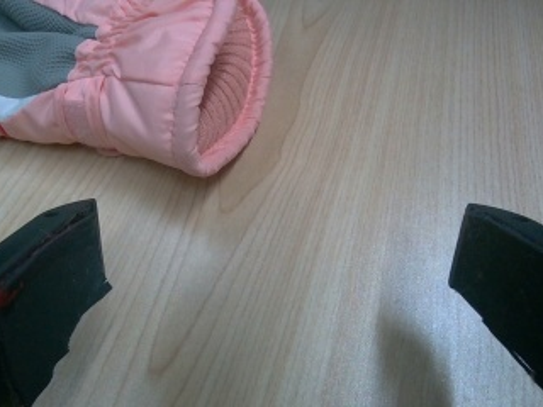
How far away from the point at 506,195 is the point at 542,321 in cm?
7.9

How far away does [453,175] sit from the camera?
14.6cm

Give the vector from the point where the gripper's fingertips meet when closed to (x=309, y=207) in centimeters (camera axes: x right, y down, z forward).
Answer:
(1.3, -0.6, 2.4)

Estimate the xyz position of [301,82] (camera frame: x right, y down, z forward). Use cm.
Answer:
(1.4, -5.9, 18.1)

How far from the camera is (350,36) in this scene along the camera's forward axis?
203 mm

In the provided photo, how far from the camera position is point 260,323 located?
0.372 feet

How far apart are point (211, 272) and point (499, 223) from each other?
3.26 inches

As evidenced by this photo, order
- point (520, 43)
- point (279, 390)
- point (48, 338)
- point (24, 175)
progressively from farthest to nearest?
point (520, 43) → point (24, 175) → point (279, 390) → point (48, 338)

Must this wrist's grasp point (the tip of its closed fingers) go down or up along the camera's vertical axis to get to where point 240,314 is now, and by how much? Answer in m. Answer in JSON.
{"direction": "down", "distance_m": 0.027}

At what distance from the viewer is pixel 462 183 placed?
14.3cm

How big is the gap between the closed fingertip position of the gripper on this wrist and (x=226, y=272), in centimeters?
2.4

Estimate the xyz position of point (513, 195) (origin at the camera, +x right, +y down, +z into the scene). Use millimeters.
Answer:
(87, -3, 140)

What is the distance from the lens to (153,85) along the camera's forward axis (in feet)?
0.396

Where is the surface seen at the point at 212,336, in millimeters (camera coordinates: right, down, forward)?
(-18, 41, 111)

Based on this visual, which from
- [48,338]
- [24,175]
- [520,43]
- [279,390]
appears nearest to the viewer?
[48,338]

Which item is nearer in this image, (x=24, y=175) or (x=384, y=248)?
(x=384, y=248)

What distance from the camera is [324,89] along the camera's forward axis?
0.178 meters

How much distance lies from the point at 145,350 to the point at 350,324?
6.3 centimetres

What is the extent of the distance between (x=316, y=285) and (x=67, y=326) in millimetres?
74

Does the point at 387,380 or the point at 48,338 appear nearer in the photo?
the point at 48,338

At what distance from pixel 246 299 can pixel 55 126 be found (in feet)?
0.341

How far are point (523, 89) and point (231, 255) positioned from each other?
152mm

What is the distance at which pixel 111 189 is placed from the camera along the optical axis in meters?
0.145

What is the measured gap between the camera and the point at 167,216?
13.7 cm

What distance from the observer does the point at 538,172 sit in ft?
0.478

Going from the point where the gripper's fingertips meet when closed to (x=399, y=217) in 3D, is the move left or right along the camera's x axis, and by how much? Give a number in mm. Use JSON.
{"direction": "right", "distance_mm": 45}

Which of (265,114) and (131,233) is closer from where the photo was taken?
(131,233)
